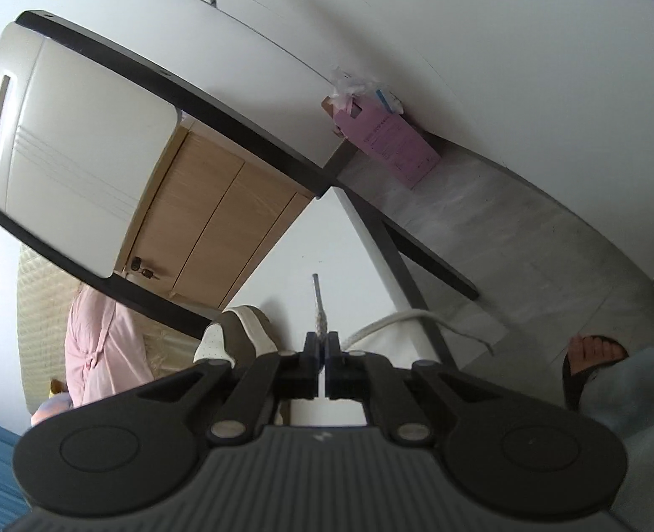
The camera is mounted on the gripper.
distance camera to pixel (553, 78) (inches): 7.3
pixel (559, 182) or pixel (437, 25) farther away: pixel (559, 182)
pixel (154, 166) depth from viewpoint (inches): 12.4
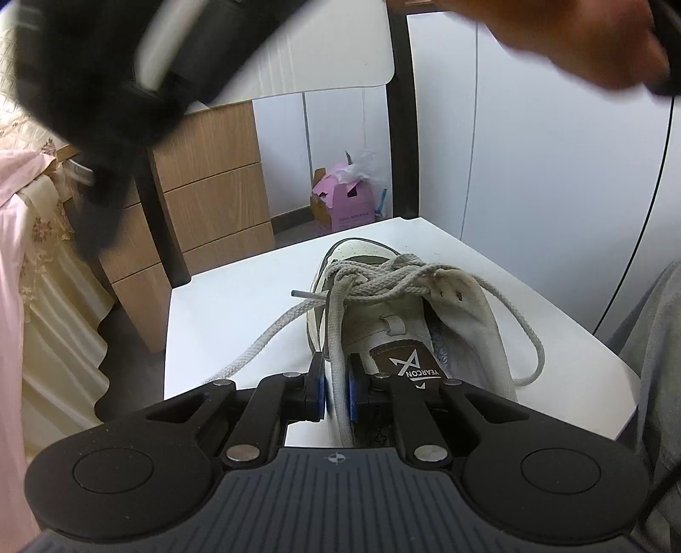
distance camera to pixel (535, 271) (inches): 20.6
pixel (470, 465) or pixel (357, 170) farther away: pixel (357, 170)
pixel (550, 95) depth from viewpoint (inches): 13.8
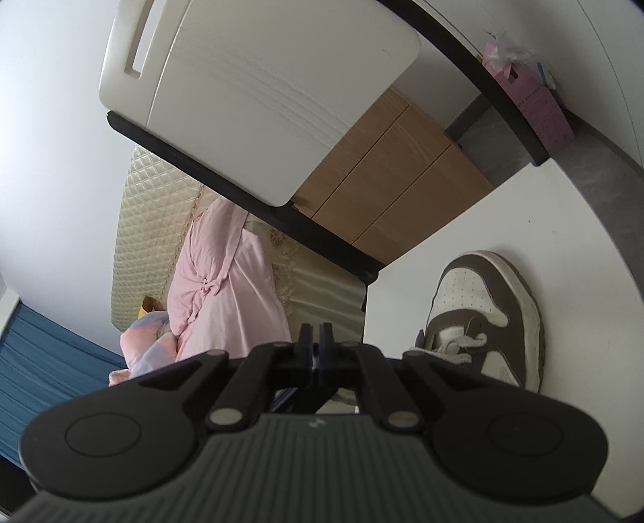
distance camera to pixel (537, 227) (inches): 9.7
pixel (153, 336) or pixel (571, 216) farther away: pixel (153, 336)
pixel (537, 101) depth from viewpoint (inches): 19.7
